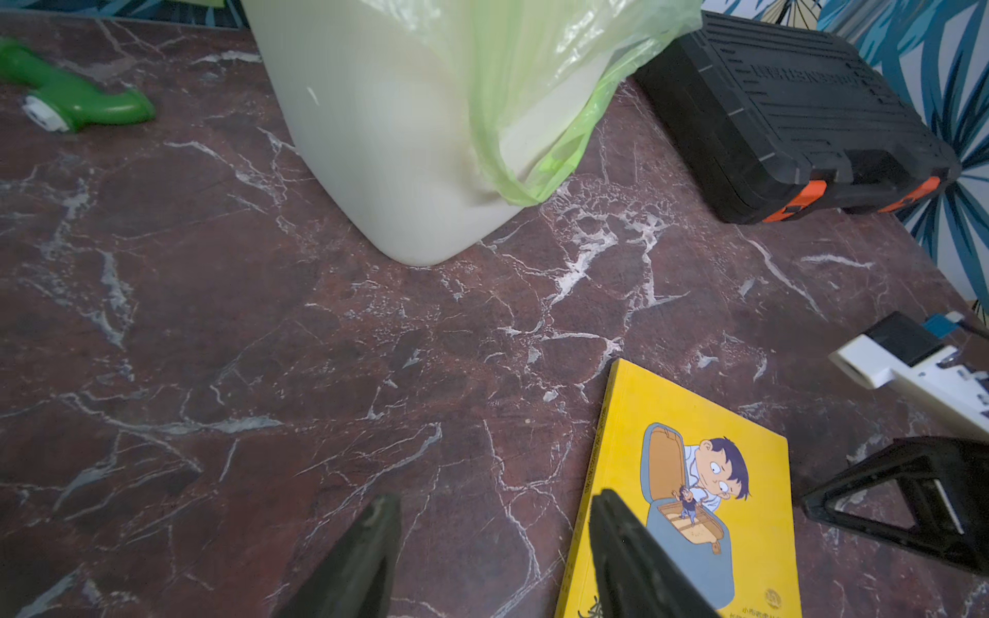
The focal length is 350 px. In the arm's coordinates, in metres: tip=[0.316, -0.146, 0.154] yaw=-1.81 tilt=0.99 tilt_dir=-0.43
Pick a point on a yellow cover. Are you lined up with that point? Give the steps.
Yellow cover: at (675, 447)
Spot straight below the gripper: (432, 505)
Gap right in the image ≈ 0.174 m
Gap up in the image ≈ 0.035 m
Image right, in the arm's axes = (cos(yaw), sin(yaw)) = (cos(-1.81), sin(-1.81)) = (-0.237, -0.972)
Image up, in the arm's axes = (-sin(yaw), cos(yaw)) = (0.972, -0.237)
Move = gap right * image right + gap up * image up = 0.174 * (-0.237, -0.972) + 0.035 * (0.972, -0.237) = (-0.007, -0.177) m
New position = tip + move = (0.316, -0.146) + (-0.007, -0.177) = (0.309, -0.323) m
Length of the move = sqrt((-0.007)^2 + (-0.177)^2) = 0.177 m
Lined up (within 0.02 m)? 0.177 >= 0.02, so no
